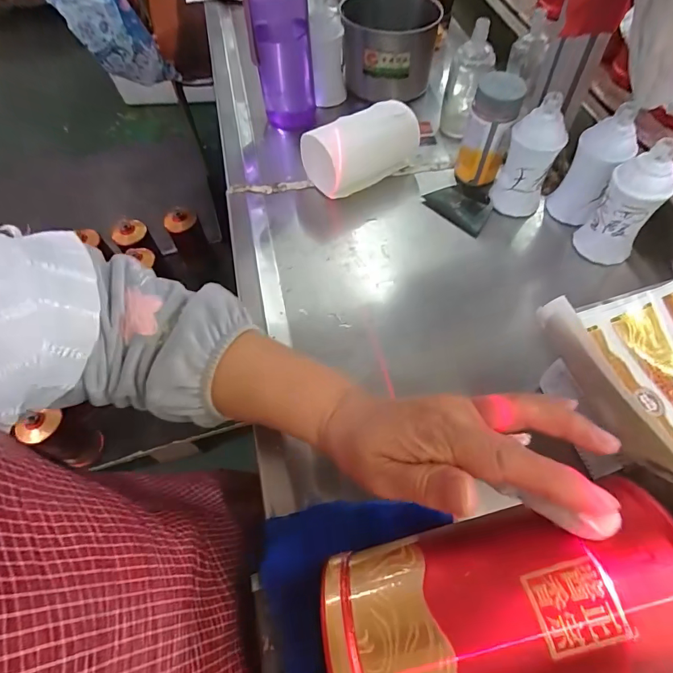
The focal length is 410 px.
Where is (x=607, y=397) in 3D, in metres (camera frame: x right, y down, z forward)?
(0.174, 0.040, 0.254)

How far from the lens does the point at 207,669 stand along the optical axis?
226mm

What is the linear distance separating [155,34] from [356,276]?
1327 mm

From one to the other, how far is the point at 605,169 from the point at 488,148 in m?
0.126

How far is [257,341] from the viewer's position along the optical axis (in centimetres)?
29.5

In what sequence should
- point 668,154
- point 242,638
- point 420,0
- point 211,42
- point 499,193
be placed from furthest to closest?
1. point 211,42
2. point 420,0
3. point 499,193
4. point 668,154
5. point 242,638

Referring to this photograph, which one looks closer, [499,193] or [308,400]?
[308,400]

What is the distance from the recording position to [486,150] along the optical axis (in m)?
0.488

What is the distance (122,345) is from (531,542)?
0.266m

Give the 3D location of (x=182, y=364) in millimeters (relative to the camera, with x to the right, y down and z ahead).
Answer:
(-99, 19, 271)

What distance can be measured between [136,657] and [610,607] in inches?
8.10

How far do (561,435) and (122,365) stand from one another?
269 millimetres

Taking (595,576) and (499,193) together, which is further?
(499,193)

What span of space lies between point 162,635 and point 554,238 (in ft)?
1.755

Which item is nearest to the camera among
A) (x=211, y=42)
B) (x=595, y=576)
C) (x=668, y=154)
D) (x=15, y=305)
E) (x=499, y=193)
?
(x=595, y=576)

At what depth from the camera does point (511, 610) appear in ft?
0.543

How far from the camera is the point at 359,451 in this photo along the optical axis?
8.69 inches

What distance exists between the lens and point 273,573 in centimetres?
25.1

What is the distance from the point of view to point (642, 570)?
170mm

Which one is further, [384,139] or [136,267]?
[384,139]

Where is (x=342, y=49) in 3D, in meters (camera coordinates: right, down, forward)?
(0.009, -0.377, 0.574)

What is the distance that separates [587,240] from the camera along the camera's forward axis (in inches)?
17.72

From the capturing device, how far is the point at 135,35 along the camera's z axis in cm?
108.9
